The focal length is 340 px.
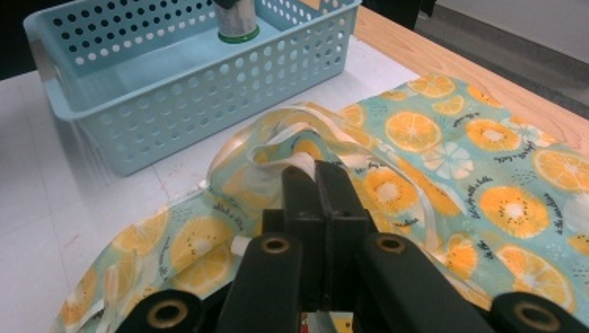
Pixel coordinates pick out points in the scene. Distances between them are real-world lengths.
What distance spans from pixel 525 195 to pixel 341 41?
0.219 m

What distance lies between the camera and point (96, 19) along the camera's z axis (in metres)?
0.384

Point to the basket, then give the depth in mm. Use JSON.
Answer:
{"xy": [153, 101], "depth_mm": 268}

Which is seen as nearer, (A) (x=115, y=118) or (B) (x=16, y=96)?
(A) (x=115, y=118)

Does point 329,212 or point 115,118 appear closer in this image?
point 329,212

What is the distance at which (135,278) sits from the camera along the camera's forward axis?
22.9 cm

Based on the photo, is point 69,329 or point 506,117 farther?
point 506,117

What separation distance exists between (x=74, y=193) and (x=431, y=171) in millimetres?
314

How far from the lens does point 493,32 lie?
158.6 cm

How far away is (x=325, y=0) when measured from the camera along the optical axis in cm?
37.4

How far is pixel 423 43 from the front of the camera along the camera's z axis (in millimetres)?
472

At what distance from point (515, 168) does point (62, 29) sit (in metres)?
0.476

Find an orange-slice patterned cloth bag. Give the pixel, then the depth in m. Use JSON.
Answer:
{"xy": [490, 195], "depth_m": 0.277}

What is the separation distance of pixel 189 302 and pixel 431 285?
0.043 m

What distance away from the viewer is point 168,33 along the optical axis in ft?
1.442

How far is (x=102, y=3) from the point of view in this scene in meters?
0.381

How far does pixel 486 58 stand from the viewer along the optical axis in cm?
154.7

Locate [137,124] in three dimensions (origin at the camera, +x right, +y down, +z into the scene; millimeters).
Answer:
(-129, -34, 275)

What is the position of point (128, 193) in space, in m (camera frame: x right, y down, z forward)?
(-0.147, 0.024, 0.294)
